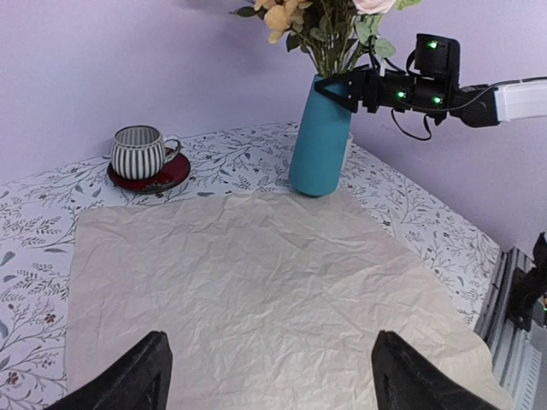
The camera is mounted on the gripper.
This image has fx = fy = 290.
<question>How far in front of the end effector tip, along its axis, is the vase at (321, 141)?
(1) 41.4 centimeters
(2) 72.8 centimeters
(3) 23.5 centimeters</question>
<answer>1</answer>
<question>How far to the side of the end effector does the cream mug at (139, 157) lie?
(1) left by 21.6 centimeters
(2) right by 21.6 centimeters</question>
<answer>1</answer>
<question>Relative to my fingertips, how far to the side is the vase at (321, 141)?
(1) right by 8.4 centimeters
(2) left by 8.4 centimeters</question>
<answer>1</answer>
